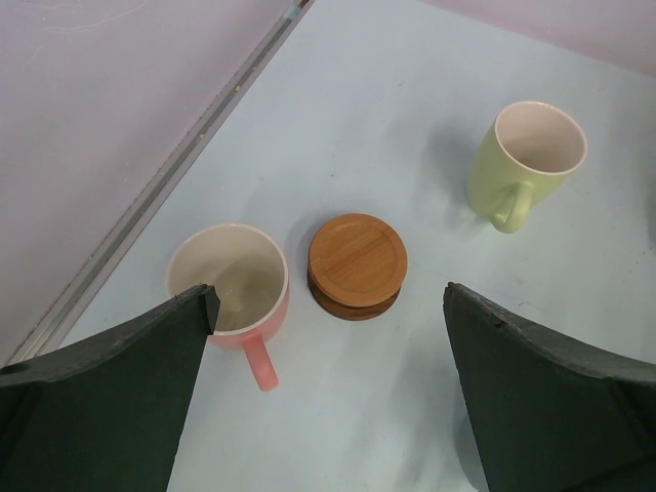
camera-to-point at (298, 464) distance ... 31.8cm
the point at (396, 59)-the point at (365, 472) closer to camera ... the point at (365, 472)
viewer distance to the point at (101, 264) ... 40.4cm
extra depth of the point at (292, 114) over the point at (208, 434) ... 14.5cm
